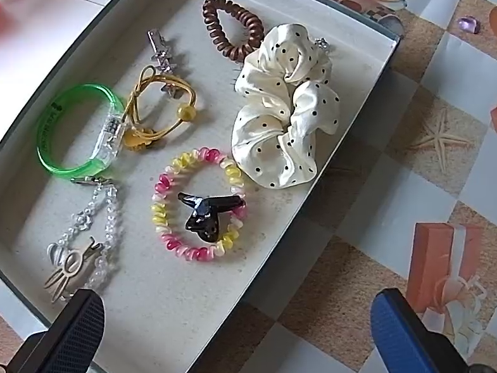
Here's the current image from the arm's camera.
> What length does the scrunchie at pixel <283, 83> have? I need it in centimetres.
10.1 centimetres
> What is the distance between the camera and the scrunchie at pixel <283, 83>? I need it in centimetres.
25.1 centimetres
